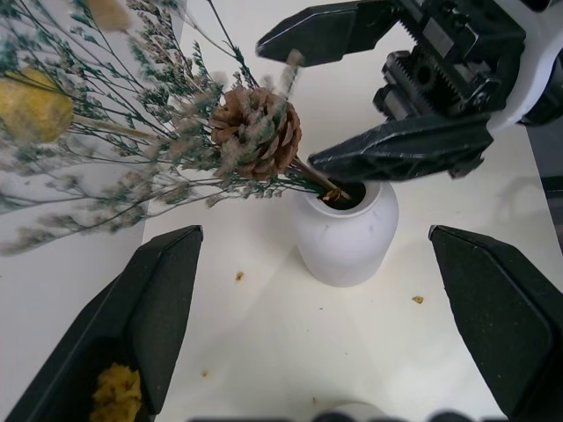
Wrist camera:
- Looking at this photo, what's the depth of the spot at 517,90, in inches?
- 5.3in
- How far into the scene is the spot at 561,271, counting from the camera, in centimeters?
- 28.1cm
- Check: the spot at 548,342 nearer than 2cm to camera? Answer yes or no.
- No
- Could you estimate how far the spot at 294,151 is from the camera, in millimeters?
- 129mm
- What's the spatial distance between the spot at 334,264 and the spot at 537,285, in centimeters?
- 16.2cm
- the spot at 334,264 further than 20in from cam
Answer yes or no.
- No
